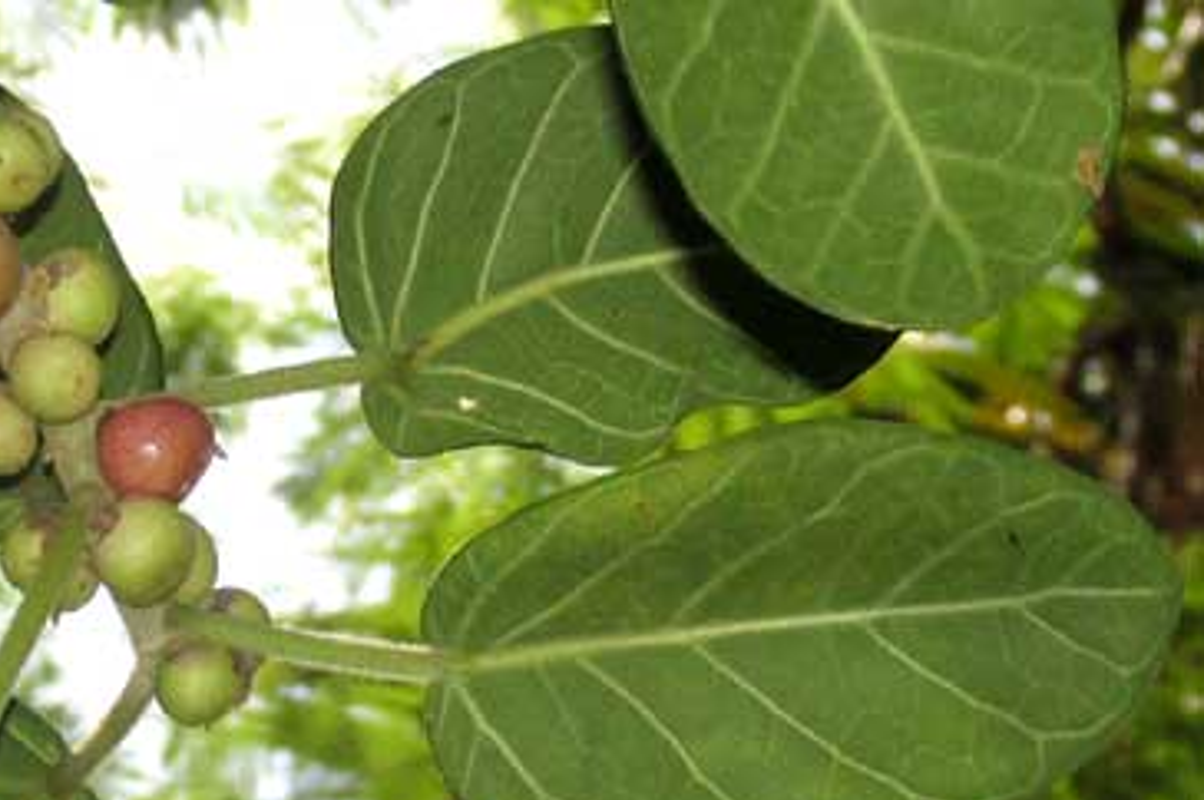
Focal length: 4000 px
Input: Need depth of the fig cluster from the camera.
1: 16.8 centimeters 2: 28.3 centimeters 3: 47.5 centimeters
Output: 3: 47.5 centimeters
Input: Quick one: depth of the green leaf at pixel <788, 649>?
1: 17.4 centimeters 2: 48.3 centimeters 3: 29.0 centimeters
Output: 2: 48.3 centimeters
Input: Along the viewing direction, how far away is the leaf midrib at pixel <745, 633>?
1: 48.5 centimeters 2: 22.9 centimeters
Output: 1: 48.5 centimeters
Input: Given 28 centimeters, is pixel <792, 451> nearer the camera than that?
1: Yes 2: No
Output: 2: No
